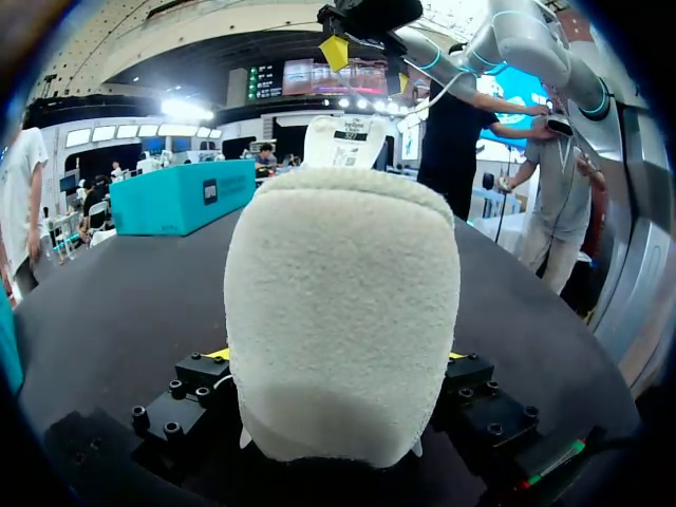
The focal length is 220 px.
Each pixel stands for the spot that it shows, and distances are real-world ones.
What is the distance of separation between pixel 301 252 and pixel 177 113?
6.309 metres

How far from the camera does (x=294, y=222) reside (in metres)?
0.046

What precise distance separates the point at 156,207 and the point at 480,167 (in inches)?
168.24

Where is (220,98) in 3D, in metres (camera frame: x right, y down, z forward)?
(-2.907, -3.993, 3.965)

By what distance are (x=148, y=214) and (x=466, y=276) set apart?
1.958 ft

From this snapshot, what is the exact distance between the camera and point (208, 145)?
14.216 feet

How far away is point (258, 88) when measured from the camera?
3663 mm

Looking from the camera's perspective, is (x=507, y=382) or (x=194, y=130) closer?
(x=507, y=382)

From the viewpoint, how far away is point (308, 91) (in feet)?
11.414

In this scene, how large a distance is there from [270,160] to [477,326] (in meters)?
3.978

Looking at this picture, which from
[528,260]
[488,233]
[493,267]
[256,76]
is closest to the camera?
[493,267]

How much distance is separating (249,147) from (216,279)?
4253mm

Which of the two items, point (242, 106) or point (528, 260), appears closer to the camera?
point (528, 260)

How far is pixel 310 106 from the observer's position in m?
3.898

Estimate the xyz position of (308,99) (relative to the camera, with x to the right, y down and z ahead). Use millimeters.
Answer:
(-579, -3345, 3835)

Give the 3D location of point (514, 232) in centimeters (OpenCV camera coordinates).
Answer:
(147.8, -21.1, 140.9)

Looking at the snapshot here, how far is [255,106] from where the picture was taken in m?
3.953

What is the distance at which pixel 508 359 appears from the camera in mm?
130

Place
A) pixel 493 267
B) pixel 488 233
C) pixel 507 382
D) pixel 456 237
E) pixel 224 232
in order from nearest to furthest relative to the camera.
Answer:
pixel 507 382 < pixel 493 267 < pixel 224 232 < pixel 456 237 < pixel 488 233

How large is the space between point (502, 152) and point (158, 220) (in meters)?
3.943

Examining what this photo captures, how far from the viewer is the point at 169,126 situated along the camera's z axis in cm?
353.3

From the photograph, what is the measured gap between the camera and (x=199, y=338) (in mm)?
148

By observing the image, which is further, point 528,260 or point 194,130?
point 194,130
